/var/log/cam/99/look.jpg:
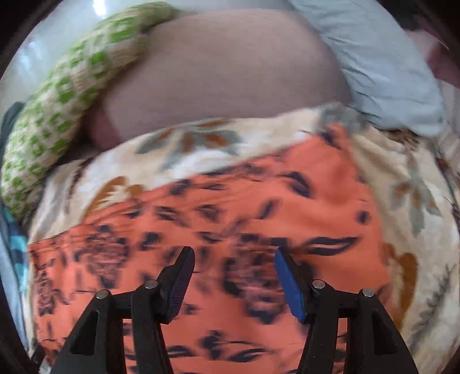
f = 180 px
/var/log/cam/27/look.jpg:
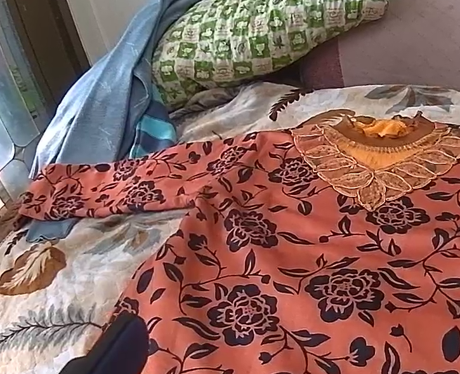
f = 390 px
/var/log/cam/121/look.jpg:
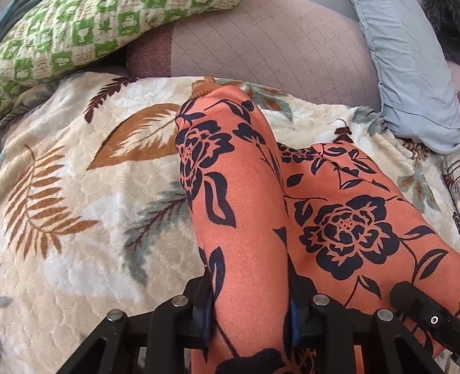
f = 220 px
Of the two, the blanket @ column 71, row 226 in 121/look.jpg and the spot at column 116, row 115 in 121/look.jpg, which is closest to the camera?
the blanket @ column 71, row 226 in 121/look.jpg
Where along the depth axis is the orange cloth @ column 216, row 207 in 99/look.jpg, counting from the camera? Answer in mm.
173 mm
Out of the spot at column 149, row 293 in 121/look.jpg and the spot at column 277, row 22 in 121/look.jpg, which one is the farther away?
the spot at column 277, row 22 in 121/look.jpg
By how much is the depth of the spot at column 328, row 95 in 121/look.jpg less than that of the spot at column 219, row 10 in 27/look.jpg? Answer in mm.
362 mm
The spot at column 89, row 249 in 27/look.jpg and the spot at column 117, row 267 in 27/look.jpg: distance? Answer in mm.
100 mm
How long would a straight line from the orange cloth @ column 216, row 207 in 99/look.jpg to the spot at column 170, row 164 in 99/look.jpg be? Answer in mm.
115 mm
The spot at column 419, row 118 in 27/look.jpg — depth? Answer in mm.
549 mm
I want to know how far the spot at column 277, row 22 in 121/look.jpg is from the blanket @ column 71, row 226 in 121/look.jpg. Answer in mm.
453 mm
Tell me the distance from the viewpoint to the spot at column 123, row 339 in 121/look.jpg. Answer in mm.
56 mm
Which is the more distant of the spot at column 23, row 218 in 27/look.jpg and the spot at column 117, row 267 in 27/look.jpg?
the spot at column 23, row 218 in 27/look.jpg
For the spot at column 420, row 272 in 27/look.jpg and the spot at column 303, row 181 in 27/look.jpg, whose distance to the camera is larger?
the spot at column 303, row 181 in 27/look.jpg
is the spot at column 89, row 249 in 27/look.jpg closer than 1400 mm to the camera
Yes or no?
yes
